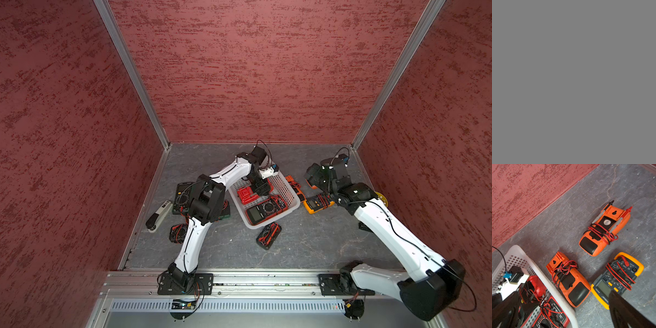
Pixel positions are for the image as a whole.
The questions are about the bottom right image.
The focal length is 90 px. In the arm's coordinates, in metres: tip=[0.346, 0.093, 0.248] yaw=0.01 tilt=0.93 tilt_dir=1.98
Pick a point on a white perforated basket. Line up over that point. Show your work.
White perforated basket: at (519, 248)
Spot straight below the gripper: (595, 287)
Offset right in the image ≈ -0.249 m
Offset up in the image ≈ 0.121 m
Image right, in the arm's axes = (cos(yaw), sin(yaw)) = (cos(0.01), sin(0.01)) = (1.000, 0.010)
Image up, in the arm's axes = (-sin(yaw), cos(yaw)) = (-0.010, 1.000)
Move = offset right · image right + offset up · image up = -0.249 · (1.000, 0.010) + 0.121 · (-0.010, 1.000) = (-0.250, 0.119) m
New position = tip + move = (0.346, 0.093) + (-0.250, 0.119) = (0.096, 0.212) m
Distance to move = √((-0.250)² + 0.119²) = 0.277 m
Already lined up (within 0.02 m)? 0.277 ≥ 0.02, so no
